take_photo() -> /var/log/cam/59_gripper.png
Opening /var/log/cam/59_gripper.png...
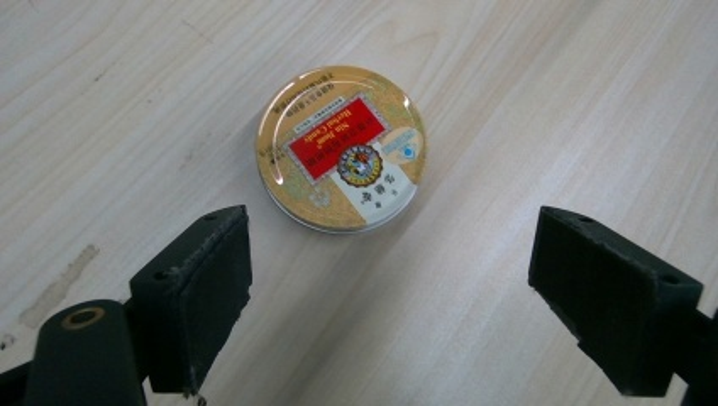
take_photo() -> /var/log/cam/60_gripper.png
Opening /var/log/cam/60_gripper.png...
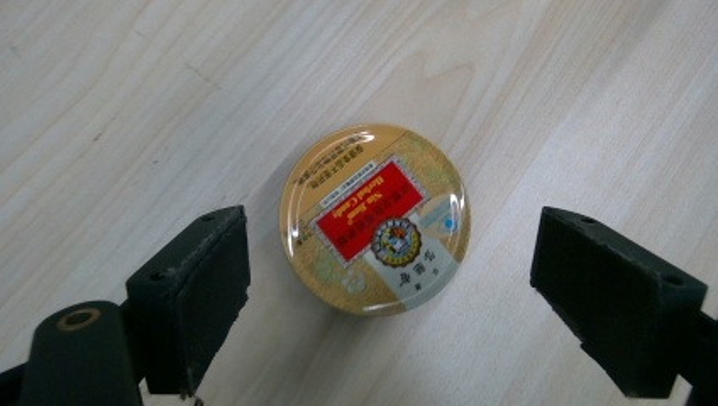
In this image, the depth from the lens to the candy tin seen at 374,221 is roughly 132 millimeters.
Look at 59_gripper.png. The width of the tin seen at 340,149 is 68 millimeters.
